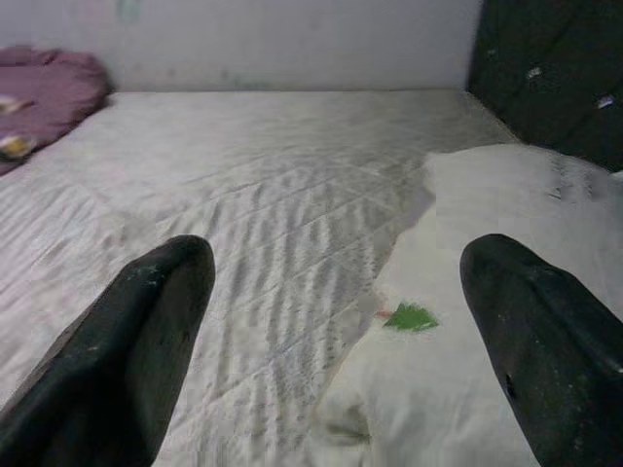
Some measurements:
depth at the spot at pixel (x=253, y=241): 26.4 in
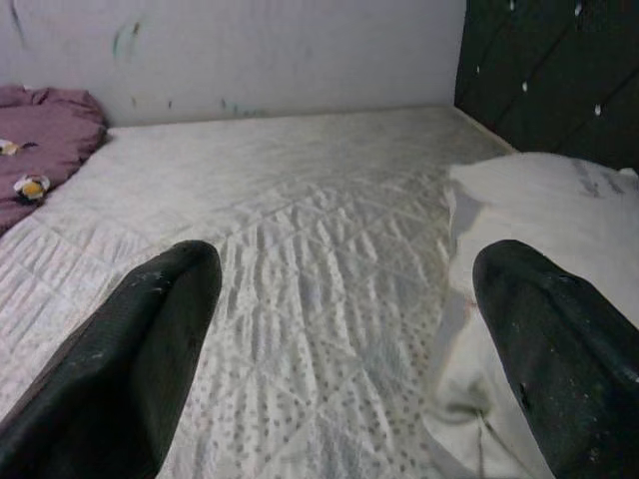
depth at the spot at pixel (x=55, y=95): 51.0 in
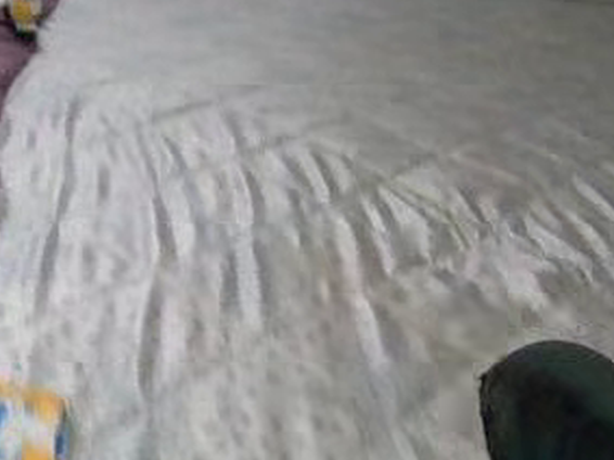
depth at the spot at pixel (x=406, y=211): 28.8 in
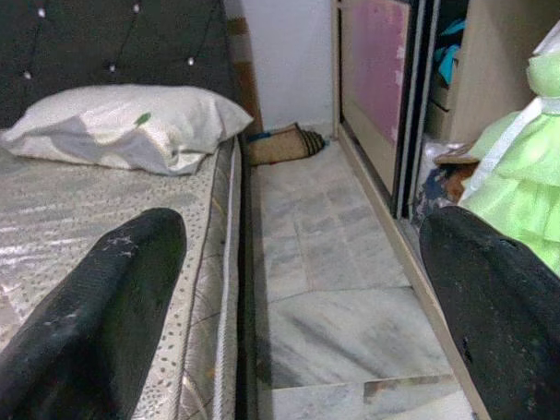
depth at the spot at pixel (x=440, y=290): 3.6 in
